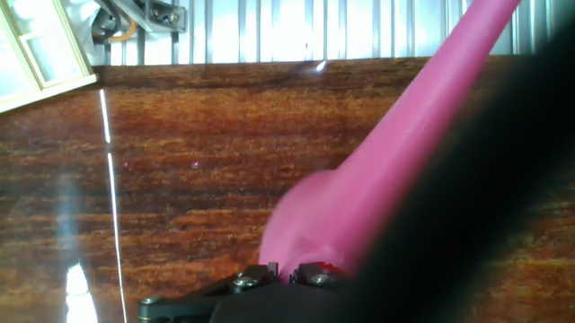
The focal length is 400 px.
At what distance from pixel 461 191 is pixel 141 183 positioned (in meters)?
0.37

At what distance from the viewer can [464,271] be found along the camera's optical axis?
465 mm

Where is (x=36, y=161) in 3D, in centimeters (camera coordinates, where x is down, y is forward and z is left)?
(0.5, 48.0, 29.9)

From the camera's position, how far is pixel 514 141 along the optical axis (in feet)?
1.55

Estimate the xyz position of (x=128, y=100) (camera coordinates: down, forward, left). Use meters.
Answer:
(-0.068, 0.480, 0.190)

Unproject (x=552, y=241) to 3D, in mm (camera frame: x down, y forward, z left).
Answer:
(97, 468, -302)

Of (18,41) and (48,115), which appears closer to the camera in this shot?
(18,41)

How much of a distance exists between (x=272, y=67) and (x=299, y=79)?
0.04 m

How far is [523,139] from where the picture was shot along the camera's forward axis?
18.56 inches

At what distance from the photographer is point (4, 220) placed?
479 millimetres

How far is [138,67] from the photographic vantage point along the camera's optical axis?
48.1cm

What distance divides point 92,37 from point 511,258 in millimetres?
550

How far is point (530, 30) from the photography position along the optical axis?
47.6 cm

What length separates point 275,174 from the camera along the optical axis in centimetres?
47.5

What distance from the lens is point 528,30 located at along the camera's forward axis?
476mm

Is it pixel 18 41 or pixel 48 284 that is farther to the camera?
pixel 48 284

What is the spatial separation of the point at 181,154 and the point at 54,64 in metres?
0.17

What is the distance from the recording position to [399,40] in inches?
18.81

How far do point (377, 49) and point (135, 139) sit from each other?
0.30 meters

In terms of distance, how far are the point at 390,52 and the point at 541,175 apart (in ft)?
0.74
